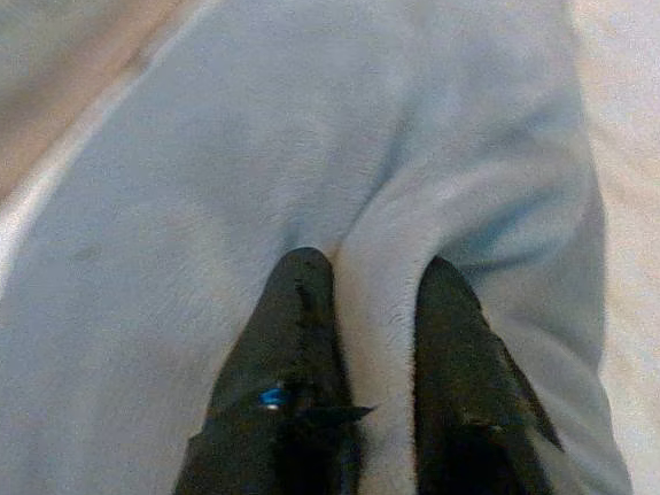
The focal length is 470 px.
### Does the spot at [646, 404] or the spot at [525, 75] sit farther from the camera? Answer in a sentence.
Of the spot at [646, 404] and the spot at [525, 75], the one farther from the camera is the spot at [646, 404].

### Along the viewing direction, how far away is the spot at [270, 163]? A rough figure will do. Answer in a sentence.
The camera sees the spot at [270, 163] at a depth of 11 cm.

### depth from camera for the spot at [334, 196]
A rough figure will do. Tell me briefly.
The depth at the spot at [334, 196] is 11 cm.

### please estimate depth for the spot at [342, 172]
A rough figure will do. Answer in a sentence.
The spot at [342, 172] has a depth from the camera of 11 cm.

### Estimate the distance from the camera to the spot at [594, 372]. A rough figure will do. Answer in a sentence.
The z-distance from the camera to the spot at [594, 372] is 12 cm.

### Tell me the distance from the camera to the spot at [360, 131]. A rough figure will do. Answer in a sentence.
The camera is separated from the spot at [360, 131] by 12 cm.

